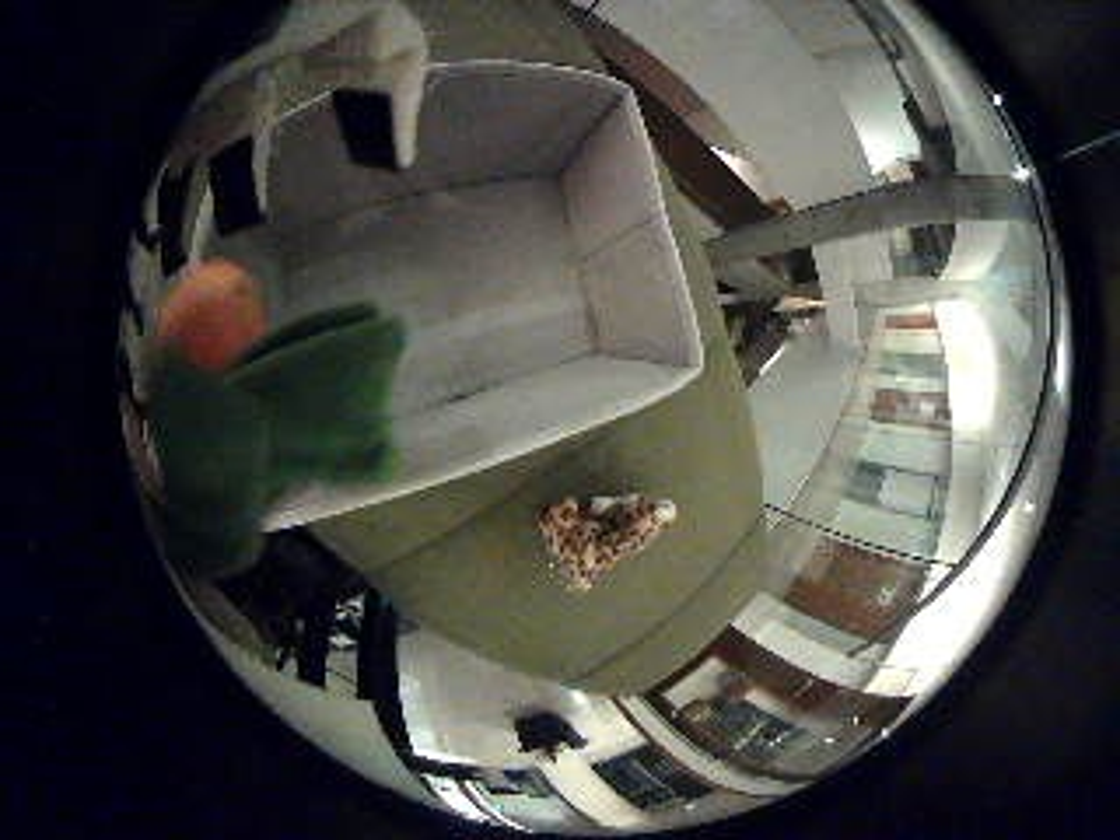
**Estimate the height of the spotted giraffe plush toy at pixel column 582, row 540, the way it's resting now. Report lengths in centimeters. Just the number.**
11.1

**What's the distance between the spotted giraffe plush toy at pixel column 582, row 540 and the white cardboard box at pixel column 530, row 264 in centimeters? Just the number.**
31.0

